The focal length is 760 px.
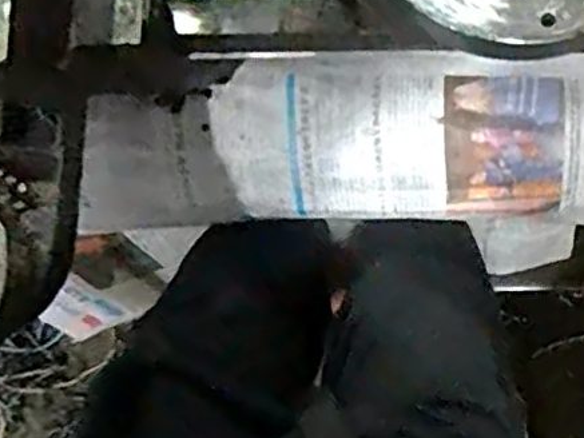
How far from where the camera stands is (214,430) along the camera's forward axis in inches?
22.49

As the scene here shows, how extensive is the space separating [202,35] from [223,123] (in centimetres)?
8.6

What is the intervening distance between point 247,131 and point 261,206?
0.189ft

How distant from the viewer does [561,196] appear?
52.3cm

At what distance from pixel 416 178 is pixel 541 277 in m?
0.568

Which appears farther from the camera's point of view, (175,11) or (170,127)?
(170,127)

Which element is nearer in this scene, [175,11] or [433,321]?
[175,11]

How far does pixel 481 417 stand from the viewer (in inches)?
20.61

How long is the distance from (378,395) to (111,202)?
0.241 m

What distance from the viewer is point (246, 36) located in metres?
0.488

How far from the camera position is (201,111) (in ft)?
1.846

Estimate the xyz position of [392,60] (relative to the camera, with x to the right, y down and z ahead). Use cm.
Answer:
(7.1, -11.0, 53.6)

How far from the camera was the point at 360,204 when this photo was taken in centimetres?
55.4

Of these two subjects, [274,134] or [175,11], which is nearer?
[175,11]

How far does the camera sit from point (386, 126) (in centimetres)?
53.0

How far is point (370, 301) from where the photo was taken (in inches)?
22.78

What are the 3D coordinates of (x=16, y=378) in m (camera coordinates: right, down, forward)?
(-0.418, 0.256, 1.334)

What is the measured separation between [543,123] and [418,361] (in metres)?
0.194

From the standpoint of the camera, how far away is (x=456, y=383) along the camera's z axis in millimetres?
538

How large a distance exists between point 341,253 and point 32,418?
91.2 cm

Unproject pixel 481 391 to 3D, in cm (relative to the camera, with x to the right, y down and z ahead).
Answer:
(13.6, 12.5, 53.2)
